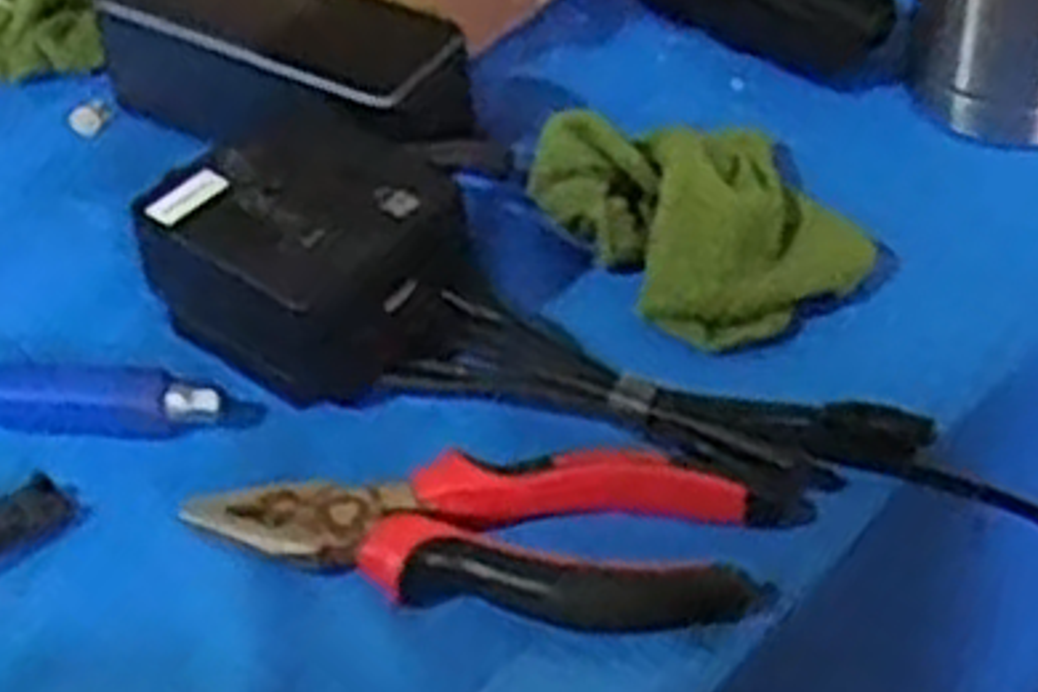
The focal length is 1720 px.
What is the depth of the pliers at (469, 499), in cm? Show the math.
Edges: (179, 519), (763, 519)
Physical span parallel to the image plane ≈ 16.8 cm
Span in pixels = 763 − 179 = 584 px
Depth = focal length × physical span ÷ span in pixels = 1720 × 16.8 ÷ 584 = 49.5 cm
